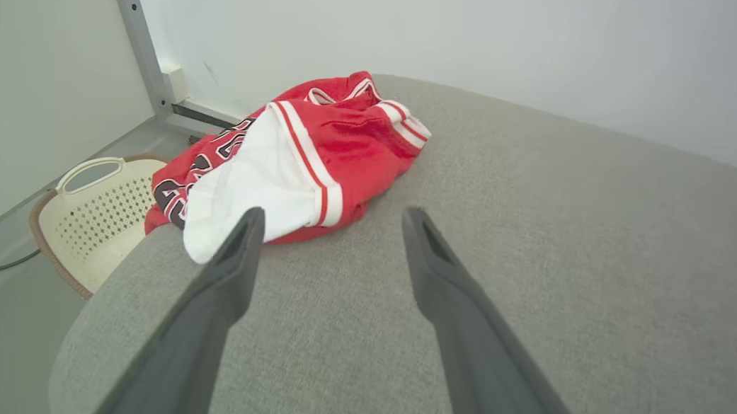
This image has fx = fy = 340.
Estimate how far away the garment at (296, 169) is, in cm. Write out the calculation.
True size ≈ 19.1 cm
Edge pixels: (184, 233), (406, 108)
Size in the image = √((406 − 184)² + (233 − 108)²) = 255 px
Depth = focal length × true size ÷ size in the image = 340 × 19.1 ÷ 255 = 25.5 cm
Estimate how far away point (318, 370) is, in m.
0.199
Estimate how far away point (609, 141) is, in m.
0.364
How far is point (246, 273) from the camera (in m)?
0.086
